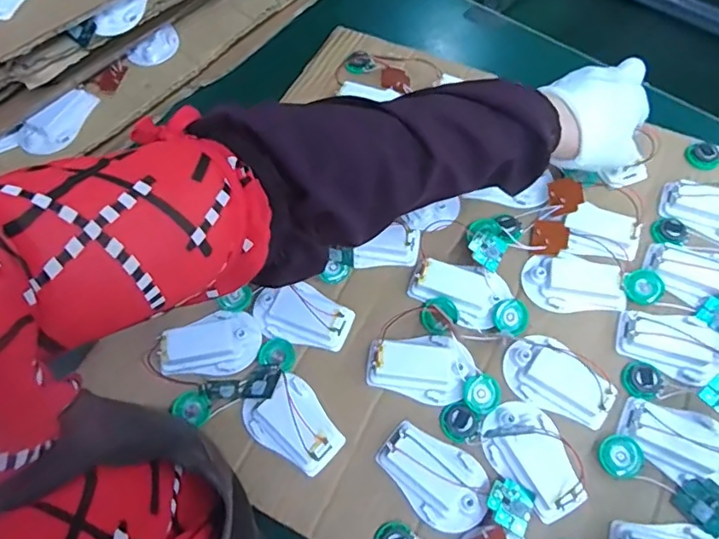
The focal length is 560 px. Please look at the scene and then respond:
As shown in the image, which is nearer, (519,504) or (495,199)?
(519,504)

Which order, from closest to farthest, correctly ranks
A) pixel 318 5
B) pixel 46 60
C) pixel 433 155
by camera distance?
pixel 433 155, pixel 46 60, pixel 318 5

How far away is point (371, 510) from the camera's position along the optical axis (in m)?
0.384

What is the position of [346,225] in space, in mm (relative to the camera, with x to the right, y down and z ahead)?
(-8, -26, 330)

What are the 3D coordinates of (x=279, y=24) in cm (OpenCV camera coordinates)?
(-8.9, -27.2, 61.5)

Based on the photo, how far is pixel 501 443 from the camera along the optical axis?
0.395 m

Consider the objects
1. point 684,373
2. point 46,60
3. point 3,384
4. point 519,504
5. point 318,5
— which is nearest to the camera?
point 3,384

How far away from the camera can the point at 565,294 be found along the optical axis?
1.441 feet

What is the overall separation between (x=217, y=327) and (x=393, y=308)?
14.1cm

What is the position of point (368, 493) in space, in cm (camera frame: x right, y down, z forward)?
(0.7, 15.7, 39.0)

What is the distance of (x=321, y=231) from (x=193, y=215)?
0.263 ft

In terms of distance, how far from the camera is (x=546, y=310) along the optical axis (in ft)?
1.452

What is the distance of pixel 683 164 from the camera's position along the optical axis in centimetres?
49.9

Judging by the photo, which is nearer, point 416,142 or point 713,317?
point 416,142

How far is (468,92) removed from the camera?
37.8 centimetres

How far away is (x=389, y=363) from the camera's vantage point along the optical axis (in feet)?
1.362

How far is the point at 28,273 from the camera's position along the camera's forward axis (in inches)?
8.27

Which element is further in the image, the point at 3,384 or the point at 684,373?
the point at 684,373

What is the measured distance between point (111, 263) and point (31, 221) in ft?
0.109

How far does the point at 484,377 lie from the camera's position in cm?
41.6

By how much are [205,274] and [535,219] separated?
0.307m

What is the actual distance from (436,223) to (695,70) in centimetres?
147.6

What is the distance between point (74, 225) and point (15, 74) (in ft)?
1.004
